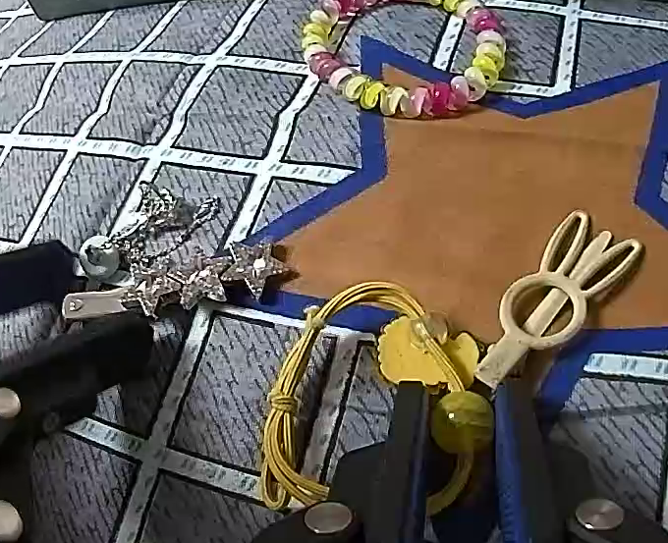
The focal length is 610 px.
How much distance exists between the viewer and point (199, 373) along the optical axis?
148mm

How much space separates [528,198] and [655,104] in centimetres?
5.6

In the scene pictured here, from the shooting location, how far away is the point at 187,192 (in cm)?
17.9

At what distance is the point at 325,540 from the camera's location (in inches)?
2.91

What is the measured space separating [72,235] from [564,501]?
6.33 inches

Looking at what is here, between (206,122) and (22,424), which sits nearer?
(22,424)

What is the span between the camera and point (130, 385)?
0.150 m

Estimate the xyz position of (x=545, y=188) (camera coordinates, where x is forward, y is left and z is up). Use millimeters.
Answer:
(152, -56, 22)

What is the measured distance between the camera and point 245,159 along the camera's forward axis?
0.181m

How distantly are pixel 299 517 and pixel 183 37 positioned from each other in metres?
0.194

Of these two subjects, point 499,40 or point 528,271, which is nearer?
point 528,271

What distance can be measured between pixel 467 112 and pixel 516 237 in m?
0.045

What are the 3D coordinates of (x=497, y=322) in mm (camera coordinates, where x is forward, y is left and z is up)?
(137, -38, -12)

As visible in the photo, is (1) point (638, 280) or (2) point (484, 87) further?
(2) point (484, 87)

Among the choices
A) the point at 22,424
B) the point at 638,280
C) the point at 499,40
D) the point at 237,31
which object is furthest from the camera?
the point at 237,31

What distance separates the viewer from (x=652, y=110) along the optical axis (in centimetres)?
15.8

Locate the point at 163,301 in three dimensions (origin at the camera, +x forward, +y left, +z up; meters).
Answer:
(0.155, 0.045, -0.008)

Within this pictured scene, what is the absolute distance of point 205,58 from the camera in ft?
0.677

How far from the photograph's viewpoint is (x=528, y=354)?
130 mm

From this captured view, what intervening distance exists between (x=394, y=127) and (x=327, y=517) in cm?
12.2

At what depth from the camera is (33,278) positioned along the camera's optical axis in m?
0.153

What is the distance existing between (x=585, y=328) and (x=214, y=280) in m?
0.092

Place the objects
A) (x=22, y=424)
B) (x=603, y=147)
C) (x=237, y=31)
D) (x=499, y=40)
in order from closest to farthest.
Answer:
(x=22, y=424) < (x=603, y=147) < (x=499, y=40) < (x=237, y=31)
